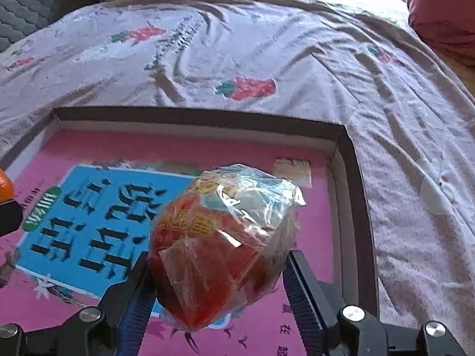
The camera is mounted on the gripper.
1. Depth estimate for the crinkly red plastic-wrapped snack, please. In m, please.
About 0.082 m from the camera.
2. Any idea how wide the crinkly red plastic-wrapped snack is? In m, please.
About 0.047 m across.
